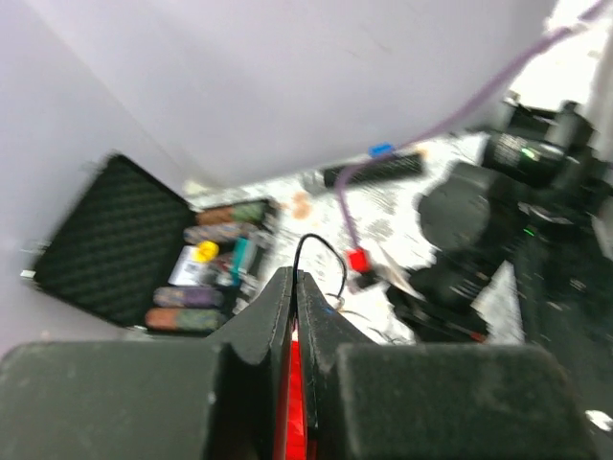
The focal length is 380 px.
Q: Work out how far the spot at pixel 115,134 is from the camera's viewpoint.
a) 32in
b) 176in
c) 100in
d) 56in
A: a
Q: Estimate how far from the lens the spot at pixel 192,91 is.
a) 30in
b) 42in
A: a
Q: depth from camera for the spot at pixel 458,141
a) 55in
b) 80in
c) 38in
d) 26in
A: d
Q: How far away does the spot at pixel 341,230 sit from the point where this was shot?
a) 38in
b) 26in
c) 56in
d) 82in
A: b
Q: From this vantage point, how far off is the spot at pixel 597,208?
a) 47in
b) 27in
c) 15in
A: c
